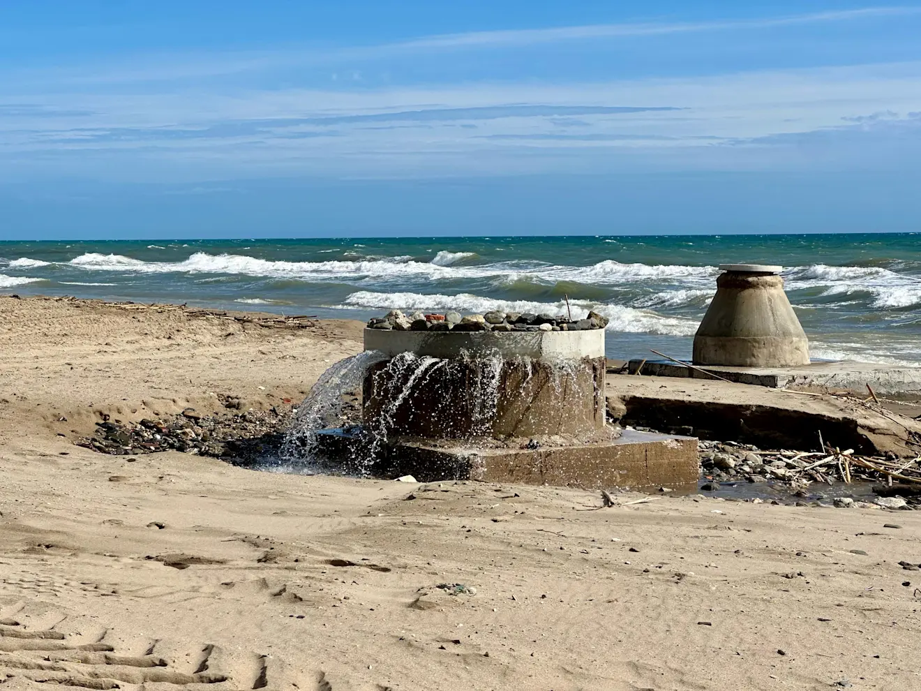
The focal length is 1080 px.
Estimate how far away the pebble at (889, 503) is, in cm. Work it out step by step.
Opposite edges: (874, 503), (907, 503)
True size ~ 21.3 cm
Size in the image = 907 - 874 = 33 px
Depth = focal length * true size / size in the image = 1080 * 21.3 / 33 = 697.1 cm
